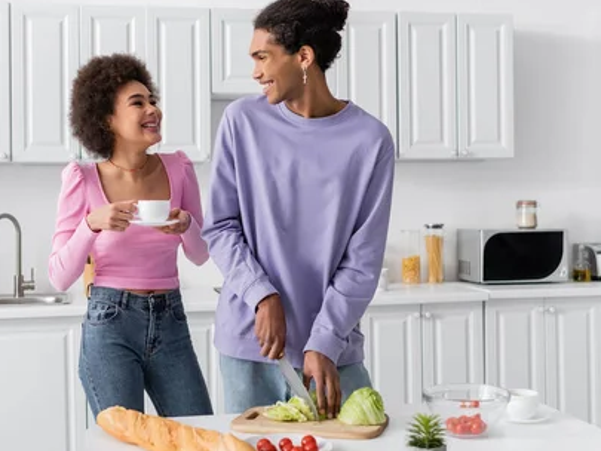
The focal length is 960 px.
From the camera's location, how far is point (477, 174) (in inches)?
173

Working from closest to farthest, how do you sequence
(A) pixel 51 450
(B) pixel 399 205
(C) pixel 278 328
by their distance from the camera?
(C) pixel 278 328, (A) pixel 51 450, (B) pixel 399 205

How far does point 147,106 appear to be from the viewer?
90.8 inches

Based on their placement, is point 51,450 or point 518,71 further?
point 518,71

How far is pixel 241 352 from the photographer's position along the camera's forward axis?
195 centimetres

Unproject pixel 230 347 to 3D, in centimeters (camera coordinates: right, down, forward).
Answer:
(-14, 25, 196)

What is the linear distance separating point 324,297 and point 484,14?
251 cm

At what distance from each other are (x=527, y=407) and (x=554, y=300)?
85.3 inches

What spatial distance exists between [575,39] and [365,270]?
300cm

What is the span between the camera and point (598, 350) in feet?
12.9

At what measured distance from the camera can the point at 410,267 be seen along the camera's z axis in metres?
4.20

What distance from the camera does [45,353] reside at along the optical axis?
341cm

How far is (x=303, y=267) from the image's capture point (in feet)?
6.41

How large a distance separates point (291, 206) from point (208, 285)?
2.24 m

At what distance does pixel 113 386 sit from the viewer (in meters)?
2.11

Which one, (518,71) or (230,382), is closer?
(230,382)

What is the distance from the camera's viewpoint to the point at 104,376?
2114mm

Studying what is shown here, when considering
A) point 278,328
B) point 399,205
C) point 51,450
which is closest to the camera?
point 278,328

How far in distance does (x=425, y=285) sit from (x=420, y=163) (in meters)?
0.58

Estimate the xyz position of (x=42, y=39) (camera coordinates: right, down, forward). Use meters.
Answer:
(-0.99, -0.71, 3.63)

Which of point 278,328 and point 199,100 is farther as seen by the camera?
point 199,100

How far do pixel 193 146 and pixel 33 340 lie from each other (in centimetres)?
97

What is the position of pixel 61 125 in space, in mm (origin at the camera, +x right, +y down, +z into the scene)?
(-918, -385, 3649)
